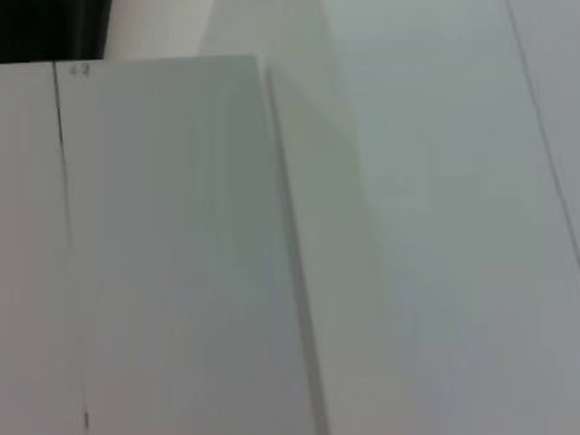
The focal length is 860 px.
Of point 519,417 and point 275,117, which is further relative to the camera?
point 275,117

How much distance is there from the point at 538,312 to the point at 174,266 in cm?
72.7

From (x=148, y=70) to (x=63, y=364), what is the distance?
1.528 feet

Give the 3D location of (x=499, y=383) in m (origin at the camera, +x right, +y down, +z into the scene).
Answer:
(0.189, 0.149, 0.772)

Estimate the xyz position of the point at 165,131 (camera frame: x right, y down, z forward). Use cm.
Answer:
(-19.4, -13.5, 136.2)

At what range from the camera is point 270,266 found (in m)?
1.330

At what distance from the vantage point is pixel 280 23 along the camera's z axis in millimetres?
1253

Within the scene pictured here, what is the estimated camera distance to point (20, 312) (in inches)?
51.17

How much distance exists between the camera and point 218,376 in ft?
4.272

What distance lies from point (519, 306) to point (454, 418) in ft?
0.608

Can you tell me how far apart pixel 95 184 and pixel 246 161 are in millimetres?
229

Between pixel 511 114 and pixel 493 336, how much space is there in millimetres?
205

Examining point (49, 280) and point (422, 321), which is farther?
point (49, 280)

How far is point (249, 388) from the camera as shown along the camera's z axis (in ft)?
4.268

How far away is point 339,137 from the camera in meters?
1.078

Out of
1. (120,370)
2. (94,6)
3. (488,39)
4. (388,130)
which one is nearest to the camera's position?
(488,39)

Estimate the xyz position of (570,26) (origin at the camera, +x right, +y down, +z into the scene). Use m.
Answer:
(0.209, -0.143, 0.625)

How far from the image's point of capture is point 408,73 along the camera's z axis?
877 mm

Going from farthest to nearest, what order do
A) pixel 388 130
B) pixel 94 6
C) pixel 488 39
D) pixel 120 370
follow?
pixel 94 6 > pixel 120 370 > pixel 388 130 > pixel 488 39

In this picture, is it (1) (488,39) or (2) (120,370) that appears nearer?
(1) (488,39)

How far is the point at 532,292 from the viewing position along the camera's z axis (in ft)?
2.324

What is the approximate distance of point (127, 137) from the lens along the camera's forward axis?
1.357 metres

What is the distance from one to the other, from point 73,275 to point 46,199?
121 mm
